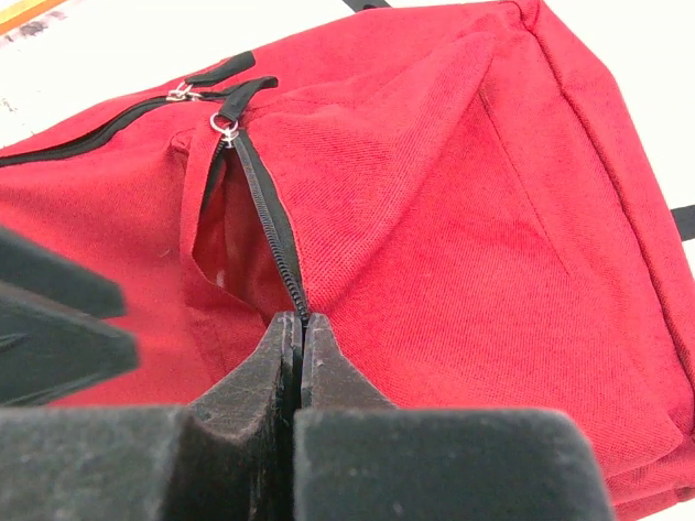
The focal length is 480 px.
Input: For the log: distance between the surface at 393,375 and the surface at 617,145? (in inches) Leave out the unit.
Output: 6.9
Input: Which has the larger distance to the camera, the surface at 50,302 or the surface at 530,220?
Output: surface at 530,220
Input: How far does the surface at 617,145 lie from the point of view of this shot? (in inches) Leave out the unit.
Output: 10.4
